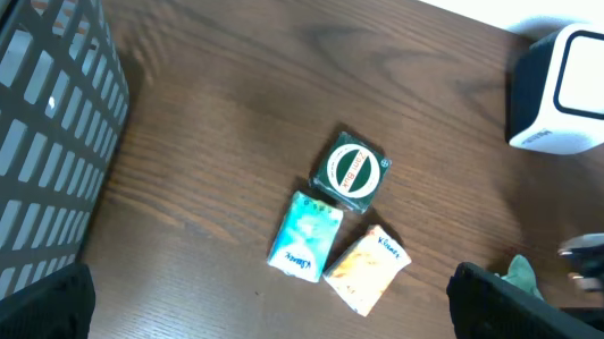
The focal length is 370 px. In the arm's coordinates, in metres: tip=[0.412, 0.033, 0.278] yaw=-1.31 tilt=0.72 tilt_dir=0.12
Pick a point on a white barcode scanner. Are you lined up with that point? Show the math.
White barcode scanner: at (569, 75)
Where the gripper would land, going straight down: (230, 260)
Offset right in the image ≈ 0.332 m
Offset up in the image ≈ 0.185 m
Image right, in the arm's axes = (cos(yaw), sin(yaw)) = (cos(-1.31), sin(-1.31)) = (0.258, -0.966)
Image up, in the arm's axes = (-sin(yaw), cos(yaw)) = (0.966, 0.258)
Move = offset right · image right + offset up · image up = 0.332 · (0.258, -0.966) + 0.185 · (0.966, 0.258) = (0.264, -0.273) m
New position = tip + move = (0.412, 0.033) + (0.264, -0.273) = (0.676, -0.240) m
Length of the move = √(0.264² + (-0.273)²) = 0.380 m
Lined up (within 0.02 m)? 0.380 ≥ 0.02, so no
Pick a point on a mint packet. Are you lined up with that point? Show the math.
Mint packet: at (312, 220)
Where the gripper would land, going straight down: (230, 260)
Offset right in the image ≈ 0.075 m
Offset up in the image ≈ 0.038 m
Image right, in the arm's axes = (cos(yaw), sin(yaw)) = (cos(-1.31), sin(-1.31)) = (0.258, -0.966)
Image up, in the arm's axes = (-sin(yaw), cos(yaw)) = (0.966, 0.258)
Move = offset right · image right + offset up · image up = 0.075 · (0.258, -0.966) + 0.038 · (0.966, 0.258) = (0.056, -0.063) m
New position = tip + move = (0.412, 0.033) + (0.056, -0.063) = (0.468, -0.030) m
Length of the move = √(0.056² + (-0.063)²) = 0.084 m
Lined up (within 0.02 m)? 0.084 ≥ 0.02, so no
